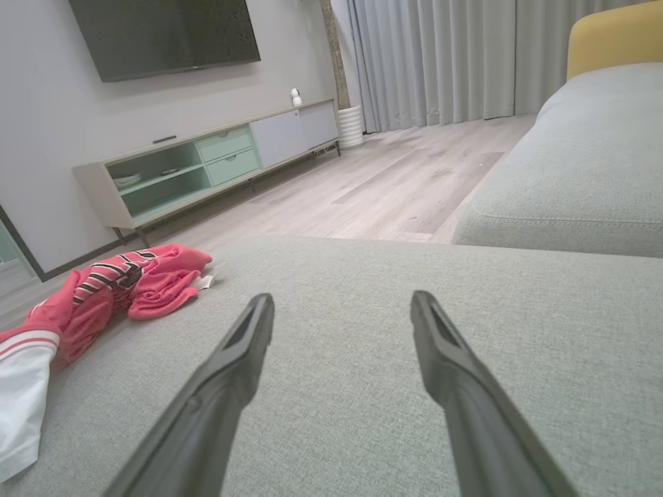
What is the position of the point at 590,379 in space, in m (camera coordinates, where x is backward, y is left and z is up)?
(-0.189, -0.153, -0.077)

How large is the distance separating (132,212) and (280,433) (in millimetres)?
2110

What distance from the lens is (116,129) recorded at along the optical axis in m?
2.110

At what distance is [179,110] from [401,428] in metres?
2.689

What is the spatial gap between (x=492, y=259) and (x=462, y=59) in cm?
369.7

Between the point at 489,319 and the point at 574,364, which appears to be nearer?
the point at 574,364

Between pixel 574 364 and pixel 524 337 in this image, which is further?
pixel 524 337

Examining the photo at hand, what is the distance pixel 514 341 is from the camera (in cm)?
23.0

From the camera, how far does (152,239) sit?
2.110 meters

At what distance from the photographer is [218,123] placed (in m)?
2.675

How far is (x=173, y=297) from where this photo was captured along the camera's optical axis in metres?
0.407

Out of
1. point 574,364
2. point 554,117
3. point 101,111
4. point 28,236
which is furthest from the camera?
point 101,111

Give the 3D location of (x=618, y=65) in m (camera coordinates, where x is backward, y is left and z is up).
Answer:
(-2.086, -1.774, 1.134)

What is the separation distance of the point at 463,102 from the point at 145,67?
2.853 meters

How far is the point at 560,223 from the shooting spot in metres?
0.498

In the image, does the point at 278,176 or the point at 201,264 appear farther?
the point at 278,176

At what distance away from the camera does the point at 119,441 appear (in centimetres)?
24.5

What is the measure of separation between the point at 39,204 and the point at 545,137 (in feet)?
7.620

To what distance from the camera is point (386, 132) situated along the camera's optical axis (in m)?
4.134

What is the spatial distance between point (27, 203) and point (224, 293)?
203.2cm

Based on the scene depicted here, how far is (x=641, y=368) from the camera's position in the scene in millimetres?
188

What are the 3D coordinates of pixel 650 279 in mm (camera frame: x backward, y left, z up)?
(-266, -263, -25)

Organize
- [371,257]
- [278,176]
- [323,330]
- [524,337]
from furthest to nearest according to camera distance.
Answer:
[278,176] → [371,257] → [323,330] → [524,337]
